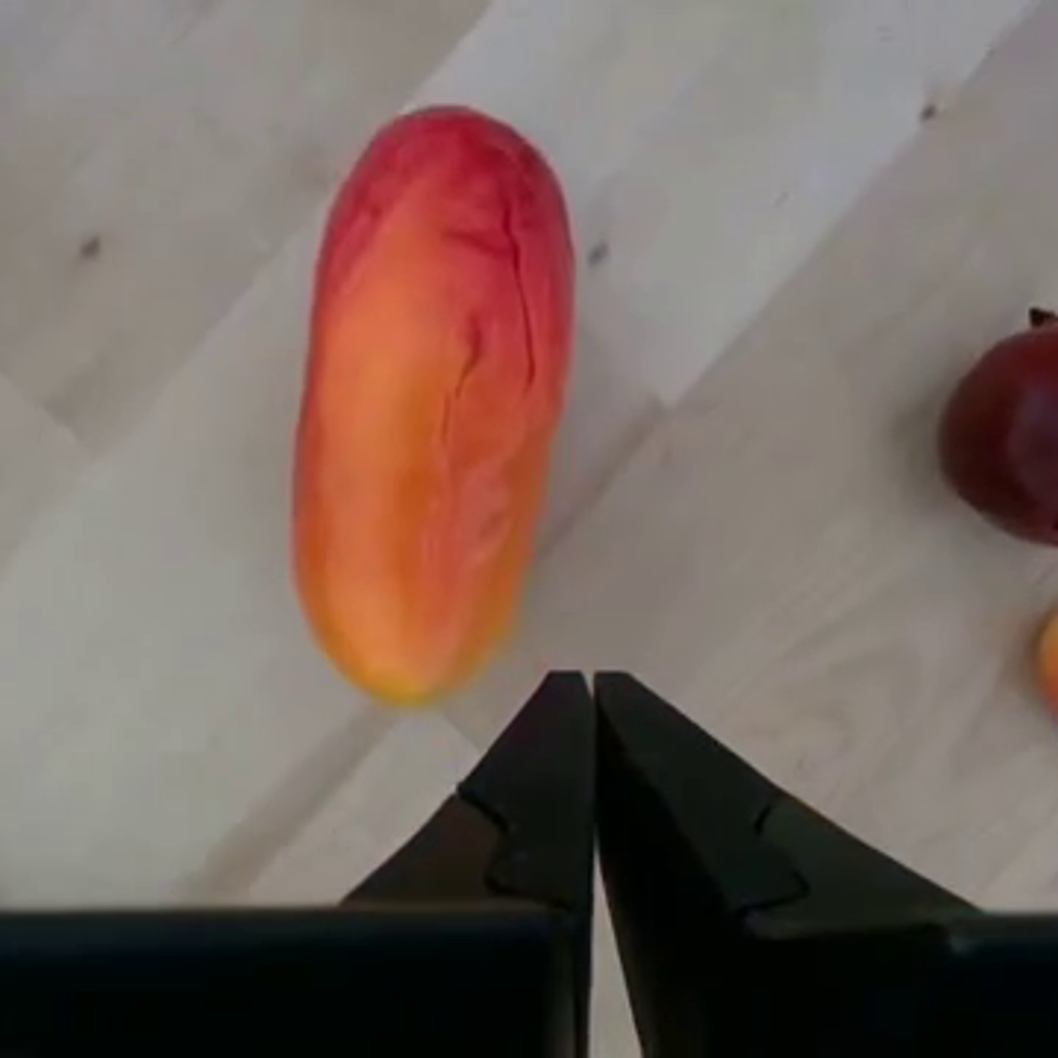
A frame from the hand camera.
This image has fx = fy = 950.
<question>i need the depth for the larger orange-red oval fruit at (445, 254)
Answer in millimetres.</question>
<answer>172 millimetres</answer>
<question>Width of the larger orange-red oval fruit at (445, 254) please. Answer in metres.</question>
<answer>0.047 metres</answer>
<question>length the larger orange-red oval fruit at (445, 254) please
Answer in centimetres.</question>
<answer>11.4 centimetres</answer>
